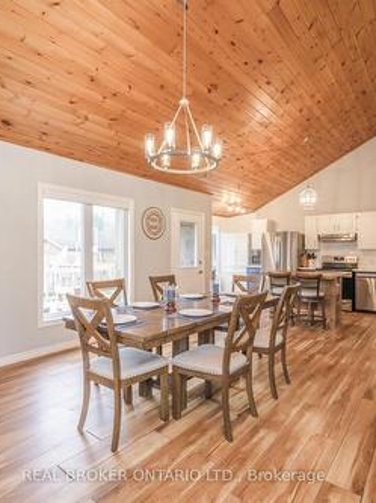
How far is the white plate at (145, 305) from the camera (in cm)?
294.3
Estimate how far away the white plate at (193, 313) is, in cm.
254.4
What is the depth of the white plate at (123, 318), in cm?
234.2
